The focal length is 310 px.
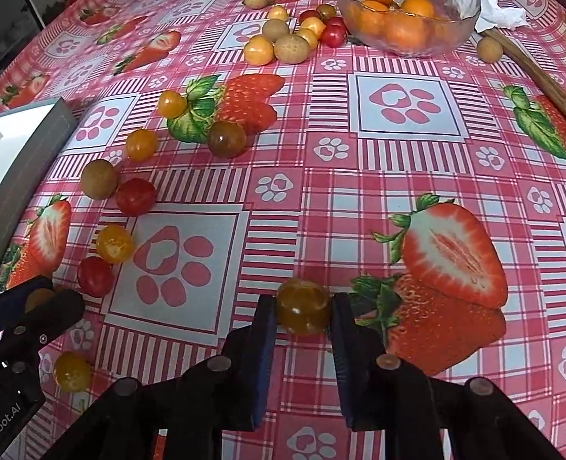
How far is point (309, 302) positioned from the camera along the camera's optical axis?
117 mm

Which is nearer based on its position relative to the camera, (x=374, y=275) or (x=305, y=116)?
(x=374, y=275)

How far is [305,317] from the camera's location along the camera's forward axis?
116 millimetres

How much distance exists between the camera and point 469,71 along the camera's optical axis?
0.197 metres

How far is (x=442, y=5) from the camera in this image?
8.44 inches

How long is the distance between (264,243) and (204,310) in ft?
0.138

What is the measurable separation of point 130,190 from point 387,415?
6.25 inches

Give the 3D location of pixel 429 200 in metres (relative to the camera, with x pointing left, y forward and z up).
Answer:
(-0.074, 0.146, 0.015)

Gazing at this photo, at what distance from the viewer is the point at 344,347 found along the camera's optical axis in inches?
3.46

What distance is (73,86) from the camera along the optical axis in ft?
0.961

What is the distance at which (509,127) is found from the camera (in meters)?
0.163

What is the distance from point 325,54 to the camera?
0.225 metres

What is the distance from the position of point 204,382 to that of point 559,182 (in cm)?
21.5

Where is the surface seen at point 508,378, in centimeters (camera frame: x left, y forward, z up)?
(-9.7, 9.8, -6.5)

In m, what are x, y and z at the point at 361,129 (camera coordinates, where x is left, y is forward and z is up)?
(-0.047, 0.177, 0.061)

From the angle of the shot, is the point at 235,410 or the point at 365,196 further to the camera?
the point at 365,196

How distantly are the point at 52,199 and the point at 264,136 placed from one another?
0.172 m

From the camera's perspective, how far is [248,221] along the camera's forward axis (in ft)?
0.512

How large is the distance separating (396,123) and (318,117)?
0.161 feet

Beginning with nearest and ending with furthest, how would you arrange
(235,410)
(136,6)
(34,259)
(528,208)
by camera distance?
(235,410)
(528,208)
(34,259)
(136,6)

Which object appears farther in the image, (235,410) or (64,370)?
(64,370)

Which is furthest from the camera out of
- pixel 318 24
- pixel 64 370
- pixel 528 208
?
pixel 318 24

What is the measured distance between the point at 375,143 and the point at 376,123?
0.058 feet
